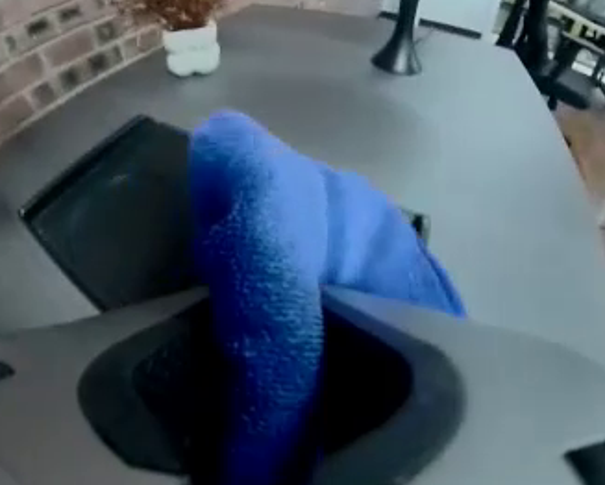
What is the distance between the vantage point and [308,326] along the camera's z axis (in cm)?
8.9

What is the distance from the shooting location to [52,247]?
0.14 metres

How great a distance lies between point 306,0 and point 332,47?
3.311 ft

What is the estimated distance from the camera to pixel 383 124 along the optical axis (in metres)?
0.34

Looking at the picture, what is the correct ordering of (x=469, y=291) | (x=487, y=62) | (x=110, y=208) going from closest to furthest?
(x=110, y=208)
(x=469, y=291)
(x=487, y=62)

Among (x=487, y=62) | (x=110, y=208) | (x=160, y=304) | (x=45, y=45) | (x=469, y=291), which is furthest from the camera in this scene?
(x=487, y=62)

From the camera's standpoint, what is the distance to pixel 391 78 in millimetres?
410

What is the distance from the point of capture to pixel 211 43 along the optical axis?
0.36 m

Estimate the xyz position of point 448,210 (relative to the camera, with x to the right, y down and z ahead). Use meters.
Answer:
(0.148, -0.026, 0.274)

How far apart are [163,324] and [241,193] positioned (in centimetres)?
4.3

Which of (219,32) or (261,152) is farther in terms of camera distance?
(219,32)

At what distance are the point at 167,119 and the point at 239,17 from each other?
505mm

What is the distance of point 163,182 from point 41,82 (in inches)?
20.41

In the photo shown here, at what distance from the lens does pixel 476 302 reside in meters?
0.23

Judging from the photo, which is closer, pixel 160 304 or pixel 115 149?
pixel 160 304

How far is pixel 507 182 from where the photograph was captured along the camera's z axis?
29.5cm

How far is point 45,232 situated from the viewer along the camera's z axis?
148mm

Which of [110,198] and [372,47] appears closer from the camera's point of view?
[110,198]

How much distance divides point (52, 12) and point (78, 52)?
0.11 m

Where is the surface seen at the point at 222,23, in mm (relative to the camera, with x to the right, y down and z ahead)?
(-203, -556, 549)

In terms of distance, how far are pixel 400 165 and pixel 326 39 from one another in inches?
15.60

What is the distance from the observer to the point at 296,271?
0.09 m

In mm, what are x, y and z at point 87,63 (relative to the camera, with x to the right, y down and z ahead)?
(-472, -355, 413)
